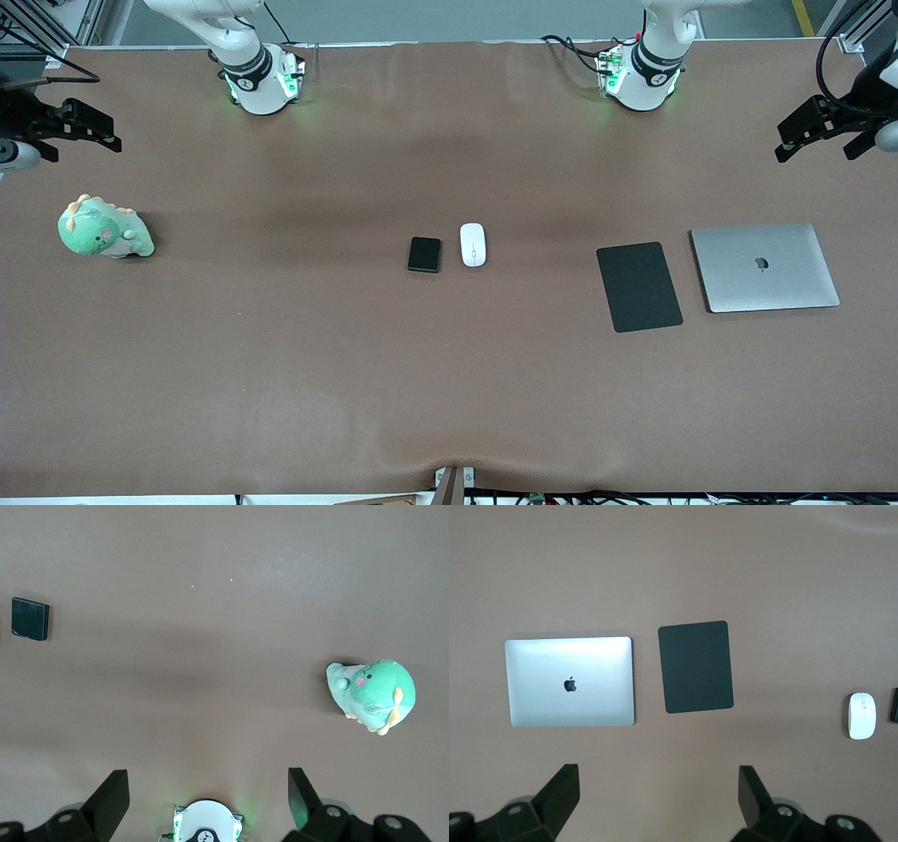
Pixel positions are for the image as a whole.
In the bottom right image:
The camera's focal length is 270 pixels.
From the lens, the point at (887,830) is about 67.7 cm away.
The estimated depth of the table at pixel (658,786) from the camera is 67.6 cm.
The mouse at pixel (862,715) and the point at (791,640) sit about 24.0 cm from each other.
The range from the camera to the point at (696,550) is 62.7 cm.
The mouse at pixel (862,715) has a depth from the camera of 62.9 cm.
